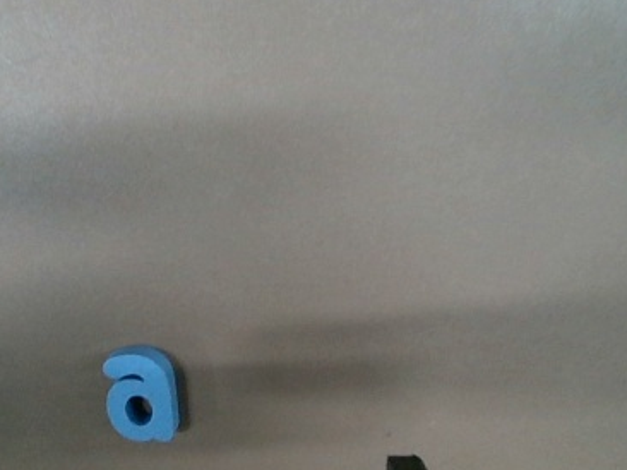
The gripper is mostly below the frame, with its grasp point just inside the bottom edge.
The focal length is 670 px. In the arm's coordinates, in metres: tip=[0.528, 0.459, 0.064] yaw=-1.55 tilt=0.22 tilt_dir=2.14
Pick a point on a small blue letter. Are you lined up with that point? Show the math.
Small blue letter: at (141, 398)
Spot straight below the gripper: (240, 355)
Gap right in the picture ≈ -0.036 m
Gap up in the picture ≈ -0.018 m
Picture right, in the arm's axes = (cos(yaw), sin(yaw)) = (cos(-1.55), sin(-1.55)) = (0.021, -1.000)
Picture up, in the arm's axes = (-sin(yaw), cos(yaw)) = (1.000, 0.021)
Move = gap right × picture right + gap up × picture up = -0.036 × (0.021, -1.000) + (-0.018) × (1.000, 0.021) = (-0.019, 0.036) m
Target = tip + move = (0.528, 0.459) + (-0.019, 0.036) = (0.509, 0.495) m
Distance to move = √((-0.019)² + 0.036²) = 0.041 m
Lined up (within 0.02 m)? 0.041 ≥ 0.02, so no
